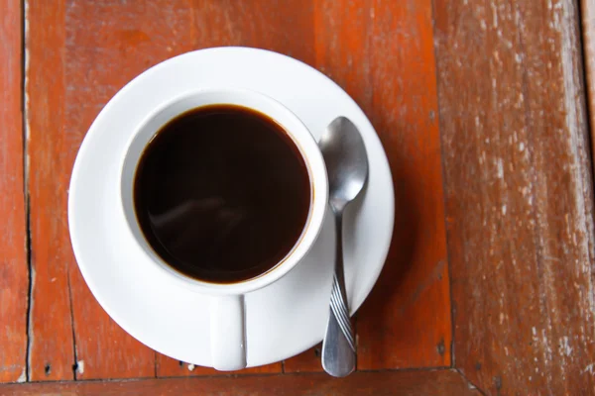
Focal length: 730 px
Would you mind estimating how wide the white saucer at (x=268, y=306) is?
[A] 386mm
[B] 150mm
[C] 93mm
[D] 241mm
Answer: B
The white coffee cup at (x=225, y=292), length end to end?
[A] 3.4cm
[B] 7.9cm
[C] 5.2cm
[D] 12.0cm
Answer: D
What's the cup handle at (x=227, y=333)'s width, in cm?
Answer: 1.4cm
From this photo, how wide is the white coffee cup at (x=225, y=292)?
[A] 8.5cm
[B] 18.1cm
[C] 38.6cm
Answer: A
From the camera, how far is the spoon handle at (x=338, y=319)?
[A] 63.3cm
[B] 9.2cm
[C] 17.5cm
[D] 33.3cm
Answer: D
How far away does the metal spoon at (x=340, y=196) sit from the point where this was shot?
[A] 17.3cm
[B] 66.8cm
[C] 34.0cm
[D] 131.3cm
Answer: C
